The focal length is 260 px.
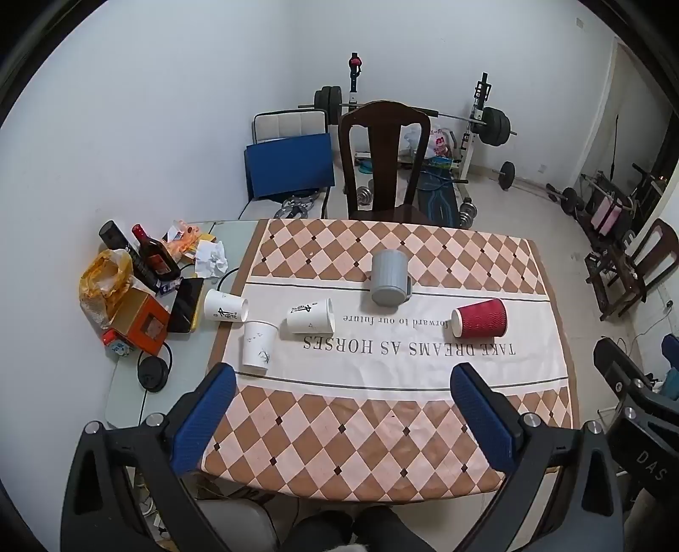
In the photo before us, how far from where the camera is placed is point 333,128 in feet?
6.796

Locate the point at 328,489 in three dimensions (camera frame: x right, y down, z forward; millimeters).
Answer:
(-23, 366, 368)

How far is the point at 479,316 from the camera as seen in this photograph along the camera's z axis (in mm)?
483

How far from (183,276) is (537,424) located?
79.4 cm

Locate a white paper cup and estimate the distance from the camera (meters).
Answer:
(311,315), 0.508 meters

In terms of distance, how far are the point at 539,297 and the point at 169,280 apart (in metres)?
1.058

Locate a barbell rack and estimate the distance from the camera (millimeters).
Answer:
(480, 123), 1531 millimeters

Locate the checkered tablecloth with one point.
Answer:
(382, 429)

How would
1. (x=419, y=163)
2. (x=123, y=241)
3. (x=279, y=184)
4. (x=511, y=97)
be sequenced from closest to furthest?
(x=123, y=241) → (x=419, y=163) → (x=279, y=184) → (x=511, y=97)

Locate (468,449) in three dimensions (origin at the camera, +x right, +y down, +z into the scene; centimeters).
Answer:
(25.1, 31.7, 39.4)

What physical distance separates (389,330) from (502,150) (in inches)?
99.32

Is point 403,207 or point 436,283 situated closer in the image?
point 436,283

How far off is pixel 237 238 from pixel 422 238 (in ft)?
1.783

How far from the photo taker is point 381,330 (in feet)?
1.811

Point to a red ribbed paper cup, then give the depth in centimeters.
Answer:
(481, 317), 48.2 centimeters

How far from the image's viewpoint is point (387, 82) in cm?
163.7

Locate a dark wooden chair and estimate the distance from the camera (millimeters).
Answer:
[384,161], 1081 millimeters

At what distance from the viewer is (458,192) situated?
201.8 centimetres

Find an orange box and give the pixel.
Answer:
(142, 321)

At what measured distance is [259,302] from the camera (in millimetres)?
601

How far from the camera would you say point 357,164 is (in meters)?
2.283

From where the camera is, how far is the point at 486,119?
1.483 metres

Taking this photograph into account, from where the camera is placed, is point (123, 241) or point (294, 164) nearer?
point (123, 241)
